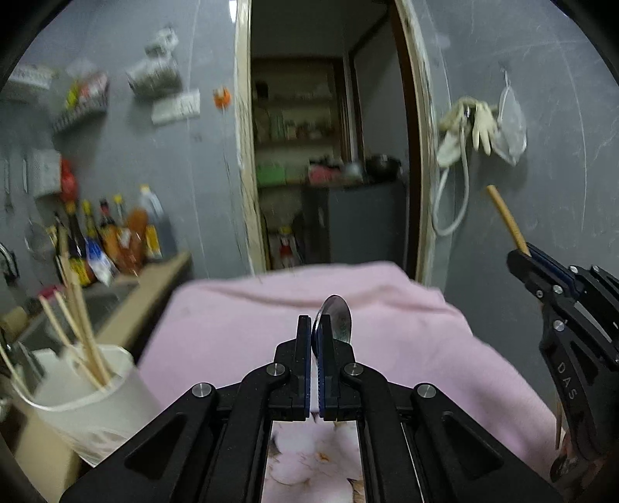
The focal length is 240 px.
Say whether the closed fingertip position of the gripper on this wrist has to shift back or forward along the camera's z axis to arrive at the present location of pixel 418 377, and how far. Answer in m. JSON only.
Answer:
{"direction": "forward", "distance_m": 0.101}

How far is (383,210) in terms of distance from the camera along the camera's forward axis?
1.25 metres

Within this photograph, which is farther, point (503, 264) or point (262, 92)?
point (262, 92)

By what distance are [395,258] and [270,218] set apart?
113.5 cm

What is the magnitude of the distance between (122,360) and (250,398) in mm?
119

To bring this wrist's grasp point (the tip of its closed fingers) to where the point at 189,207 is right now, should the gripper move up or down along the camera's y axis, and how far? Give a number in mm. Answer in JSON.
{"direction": "up", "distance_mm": 209}

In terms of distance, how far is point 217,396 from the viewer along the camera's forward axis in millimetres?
66

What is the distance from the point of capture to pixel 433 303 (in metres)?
0.34

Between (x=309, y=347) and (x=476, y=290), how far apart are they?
3.227 feet

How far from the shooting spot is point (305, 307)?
382 mm

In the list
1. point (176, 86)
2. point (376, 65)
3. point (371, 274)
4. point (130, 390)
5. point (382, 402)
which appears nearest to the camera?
point (382, 402)

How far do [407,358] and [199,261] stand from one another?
0.72 meters

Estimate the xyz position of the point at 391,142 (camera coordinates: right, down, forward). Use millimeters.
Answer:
(512, -745, 1307)

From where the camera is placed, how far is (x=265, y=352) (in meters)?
0.29

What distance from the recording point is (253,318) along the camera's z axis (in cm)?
36.1

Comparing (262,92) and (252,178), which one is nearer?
(252,178)

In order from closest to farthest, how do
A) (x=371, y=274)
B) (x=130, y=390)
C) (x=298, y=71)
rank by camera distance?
(x=130, y=390)
(x=371, y=274)
(x=298, y=71)

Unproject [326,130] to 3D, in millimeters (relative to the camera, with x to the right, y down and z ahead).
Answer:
(139, -1164, 1885)

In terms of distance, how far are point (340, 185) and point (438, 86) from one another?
72.1 centimetres

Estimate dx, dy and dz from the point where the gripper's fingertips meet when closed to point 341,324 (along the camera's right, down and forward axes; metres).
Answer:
(0.019, 0.004, 0.011)

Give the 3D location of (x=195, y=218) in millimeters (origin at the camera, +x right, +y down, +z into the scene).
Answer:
(-379, -141, 713)

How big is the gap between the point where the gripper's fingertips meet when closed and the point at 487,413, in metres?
0.22

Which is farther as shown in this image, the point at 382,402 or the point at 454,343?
the point at 454,343

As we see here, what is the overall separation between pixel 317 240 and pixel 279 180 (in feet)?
2.36

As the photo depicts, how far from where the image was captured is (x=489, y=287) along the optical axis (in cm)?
72.7

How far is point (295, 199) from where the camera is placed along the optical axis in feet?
6.64

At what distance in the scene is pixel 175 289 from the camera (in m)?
0.58
